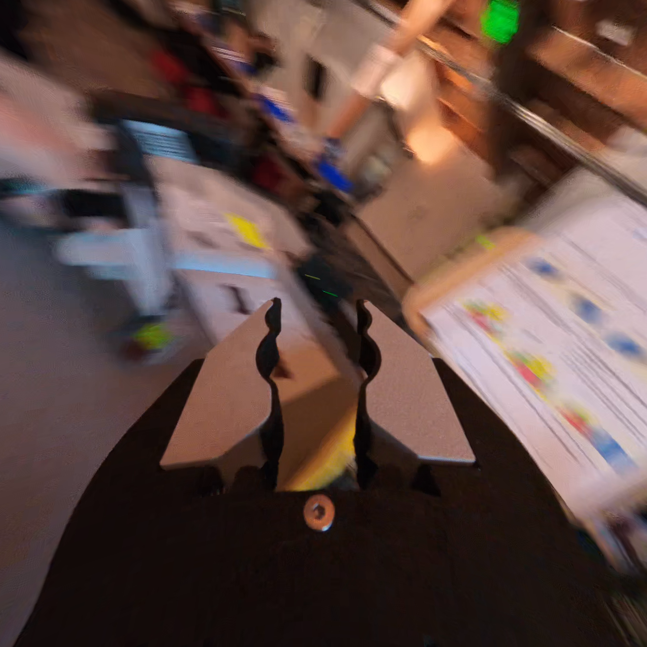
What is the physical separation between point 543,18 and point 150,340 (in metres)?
5.33

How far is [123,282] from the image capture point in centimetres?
25.7

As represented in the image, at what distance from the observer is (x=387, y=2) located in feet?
15.41

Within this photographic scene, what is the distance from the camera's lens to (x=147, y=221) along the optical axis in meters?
0.21

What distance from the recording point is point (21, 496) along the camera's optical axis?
0.14 m

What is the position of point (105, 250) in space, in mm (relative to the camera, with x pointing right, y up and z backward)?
(-163, 54, -204)

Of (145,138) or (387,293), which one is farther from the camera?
(387,293)

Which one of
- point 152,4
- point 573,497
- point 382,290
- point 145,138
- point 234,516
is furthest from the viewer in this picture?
point 382,290

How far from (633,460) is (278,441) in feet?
1.51

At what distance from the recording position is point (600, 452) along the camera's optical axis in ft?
1.07

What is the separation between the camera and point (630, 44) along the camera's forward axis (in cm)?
263.1

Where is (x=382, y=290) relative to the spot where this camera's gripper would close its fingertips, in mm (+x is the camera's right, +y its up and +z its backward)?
(958, 516, -4263)

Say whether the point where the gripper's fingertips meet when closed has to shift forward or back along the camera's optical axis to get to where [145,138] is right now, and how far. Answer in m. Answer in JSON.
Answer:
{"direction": "forward", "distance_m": 0.086}

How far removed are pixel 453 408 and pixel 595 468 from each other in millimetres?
410

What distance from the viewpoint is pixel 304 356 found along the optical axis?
389 millimetres

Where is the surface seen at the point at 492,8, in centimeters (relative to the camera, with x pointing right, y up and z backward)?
(181.0, 337.9, -291.2)

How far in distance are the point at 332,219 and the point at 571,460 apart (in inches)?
123.00

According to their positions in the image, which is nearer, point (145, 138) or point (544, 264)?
point (145, 138)

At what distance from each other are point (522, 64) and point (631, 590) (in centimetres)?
559.1

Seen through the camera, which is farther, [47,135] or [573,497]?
[573,497]

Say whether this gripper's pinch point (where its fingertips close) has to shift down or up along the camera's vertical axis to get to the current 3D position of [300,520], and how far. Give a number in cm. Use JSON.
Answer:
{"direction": "down", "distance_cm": 4.9}

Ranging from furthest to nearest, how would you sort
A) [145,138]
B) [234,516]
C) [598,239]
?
[598,239] → [145,138] → [234,516]

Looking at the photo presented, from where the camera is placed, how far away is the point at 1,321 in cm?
17.5

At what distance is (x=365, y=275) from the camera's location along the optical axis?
14.009 ft

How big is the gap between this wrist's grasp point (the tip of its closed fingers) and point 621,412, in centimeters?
42.3

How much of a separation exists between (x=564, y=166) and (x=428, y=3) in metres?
3.59

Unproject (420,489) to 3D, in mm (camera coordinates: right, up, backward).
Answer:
(23, -40, -65)
